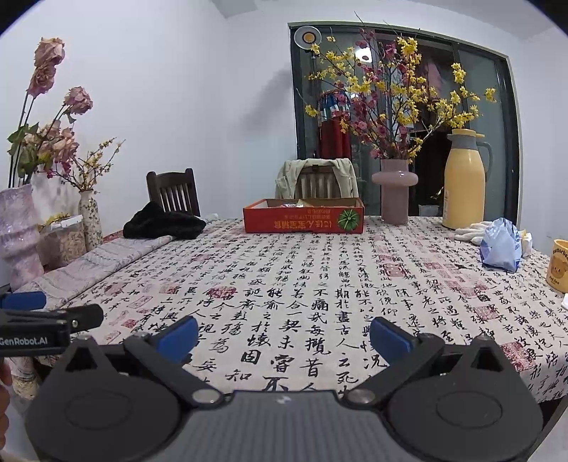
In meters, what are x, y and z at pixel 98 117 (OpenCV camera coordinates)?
(-0.705, -0.524, 0.705)

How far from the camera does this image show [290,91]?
191.0cm

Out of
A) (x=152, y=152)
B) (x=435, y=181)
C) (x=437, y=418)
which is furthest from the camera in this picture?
(x=435, y=181)

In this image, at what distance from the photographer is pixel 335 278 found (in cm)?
40.3

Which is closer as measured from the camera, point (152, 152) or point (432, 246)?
point (432, 246)

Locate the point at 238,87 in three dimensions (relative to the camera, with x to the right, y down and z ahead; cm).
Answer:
(-39.3, -140.9, 185.7)

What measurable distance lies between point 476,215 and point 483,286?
412 mm

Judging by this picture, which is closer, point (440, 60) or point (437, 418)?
point (437, 418)

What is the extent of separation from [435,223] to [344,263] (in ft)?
1.607

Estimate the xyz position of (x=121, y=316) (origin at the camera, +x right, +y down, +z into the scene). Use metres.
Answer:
(-0.226, 0.082, 0.309)

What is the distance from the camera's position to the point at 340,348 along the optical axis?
0.243m

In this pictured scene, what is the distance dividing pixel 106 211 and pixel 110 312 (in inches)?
27.63

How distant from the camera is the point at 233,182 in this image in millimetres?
2083

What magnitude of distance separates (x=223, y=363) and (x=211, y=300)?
0.448ft

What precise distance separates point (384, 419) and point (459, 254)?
54.7 cm

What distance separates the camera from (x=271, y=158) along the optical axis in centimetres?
205.8

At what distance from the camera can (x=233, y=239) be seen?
669 mm

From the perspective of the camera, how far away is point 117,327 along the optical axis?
28.0cm

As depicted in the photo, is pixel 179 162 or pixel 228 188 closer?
pixel 179 162

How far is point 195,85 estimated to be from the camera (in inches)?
54.75

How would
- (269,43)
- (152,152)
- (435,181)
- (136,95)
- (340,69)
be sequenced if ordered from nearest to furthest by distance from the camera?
(340,69), (136,95), (152,152), (269,43), (435,181)

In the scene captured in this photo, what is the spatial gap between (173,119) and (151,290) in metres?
1.231

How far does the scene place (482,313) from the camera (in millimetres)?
262
